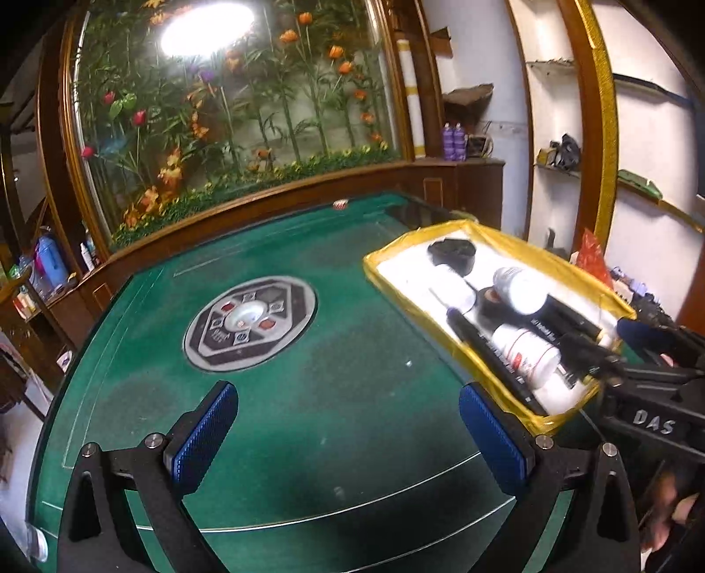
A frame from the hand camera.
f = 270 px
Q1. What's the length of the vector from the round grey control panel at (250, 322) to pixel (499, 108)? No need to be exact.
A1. The distance separating the round grey control panel at (250, 322) and pixel (499, 108) is roughly 69 inches.

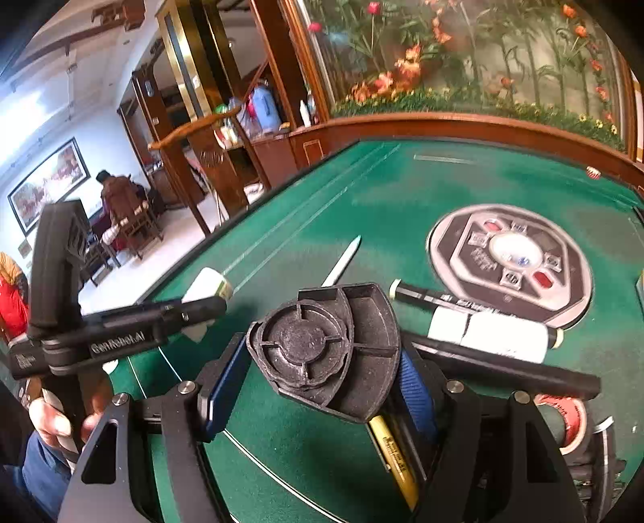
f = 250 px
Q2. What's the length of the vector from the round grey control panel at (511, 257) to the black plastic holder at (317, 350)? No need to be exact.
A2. The distance separating the round grey control panel at (511, 257) and the black plastic holder at (317, 350) is roughly 8 inches.

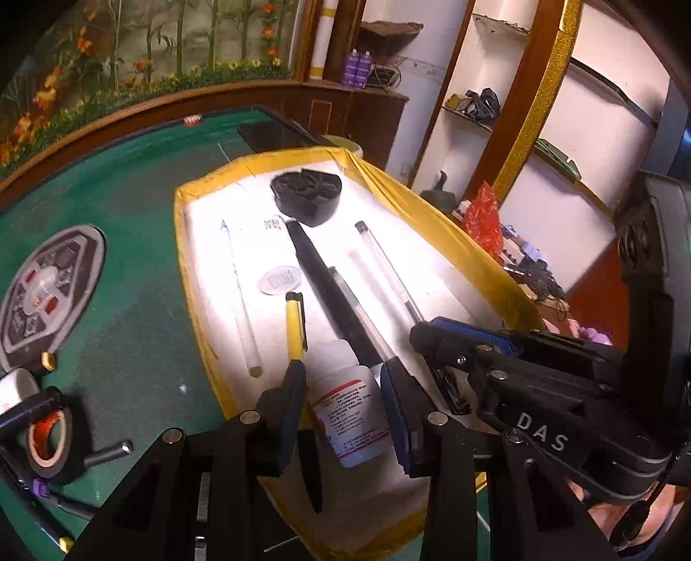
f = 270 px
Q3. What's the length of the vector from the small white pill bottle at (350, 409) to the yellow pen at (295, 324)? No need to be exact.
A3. The distance separating the small white pill bottle at (350, 409) and the yellow pen at (295, 324) is roughly 3 inches.

